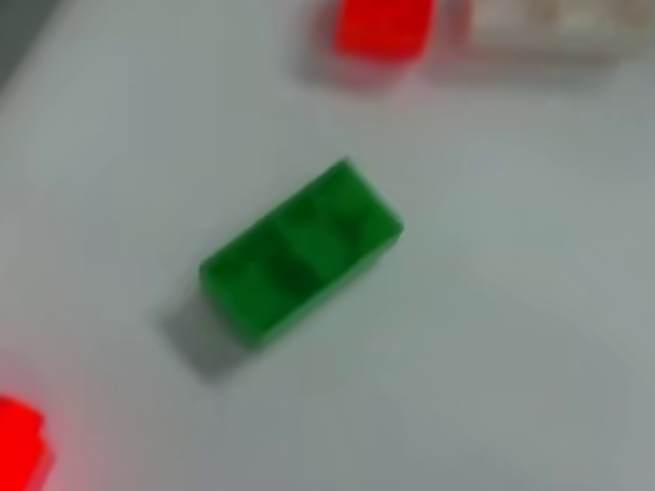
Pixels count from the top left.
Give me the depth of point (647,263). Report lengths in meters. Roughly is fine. 0.24 m
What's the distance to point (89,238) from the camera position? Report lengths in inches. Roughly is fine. 9 in
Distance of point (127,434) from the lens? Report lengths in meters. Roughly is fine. 0.22 m
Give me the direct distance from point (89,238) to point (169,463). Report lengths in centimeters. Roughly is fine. 4 cm
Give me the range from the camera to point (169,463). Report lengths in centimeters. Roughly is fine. 22 cm
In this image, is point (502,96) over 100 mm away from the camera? yes
